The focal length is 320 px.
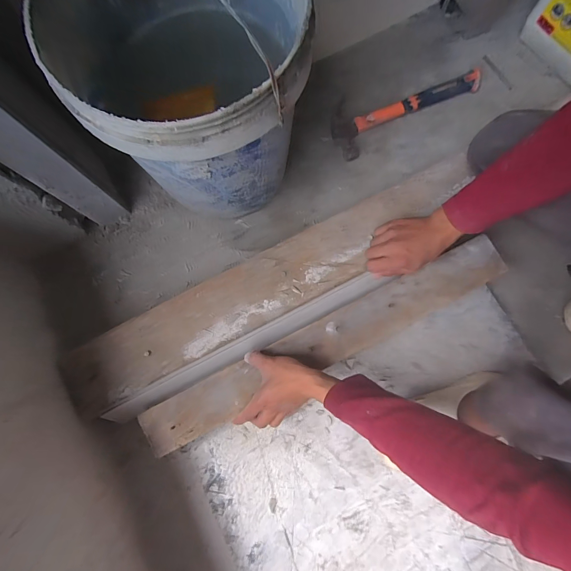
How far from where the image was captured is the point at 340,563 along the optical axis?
0.498 m

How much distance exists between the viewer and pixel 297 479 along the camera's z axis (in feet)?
1.725

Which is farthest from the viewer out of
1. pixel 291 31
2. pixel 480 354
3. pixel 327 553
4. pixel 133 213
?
pixel 133 213

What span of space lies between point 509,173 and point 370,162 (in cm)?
29.9

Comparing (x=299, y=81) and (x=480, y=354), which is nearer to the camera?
(x=299, y=81)

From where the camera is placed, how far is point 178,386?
51.3 cm

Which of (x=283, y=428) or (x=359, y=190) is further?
(x=359, y=190)

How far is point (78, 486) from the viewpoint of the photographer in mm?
442

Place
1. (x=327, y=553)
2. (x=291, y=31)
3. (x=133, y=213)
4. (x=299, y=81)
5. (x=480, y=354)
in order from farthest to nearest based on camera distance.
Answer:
(x=133, y=213) > (x=480, y=354) > (x=327, y=553) > (x=291, y=31) > (x=299, y=81)

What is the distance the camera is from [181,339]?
527mm

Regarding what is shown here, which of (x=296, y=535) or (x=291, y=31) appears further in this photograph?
(x=296, y=535)

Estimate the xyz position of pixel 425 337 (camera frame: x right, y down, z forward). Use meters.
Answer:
(0.252, 0.093, 0.572)

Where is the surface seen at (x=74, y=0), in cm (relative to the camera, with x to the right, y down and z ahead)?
(-25.2, -34.0, 37.9)

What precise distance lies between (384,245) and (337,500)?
419 mm

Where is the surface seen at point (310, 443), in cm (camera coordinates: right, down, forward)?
(4.2, 26.7, 53.7)

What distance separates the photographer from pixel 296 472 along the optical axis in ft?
1.735

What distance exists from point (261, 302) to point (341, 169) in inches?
12.83

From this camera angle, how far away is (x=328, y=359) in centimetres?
51.9

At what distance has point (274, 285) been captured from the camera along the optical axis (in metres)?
0.545

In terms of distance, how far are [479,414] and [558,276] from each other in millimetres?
335

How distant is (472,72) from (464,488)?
752mm

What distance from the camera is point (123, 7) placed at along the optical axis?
42.4cm

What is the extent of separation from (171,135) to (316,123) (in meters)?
0.426
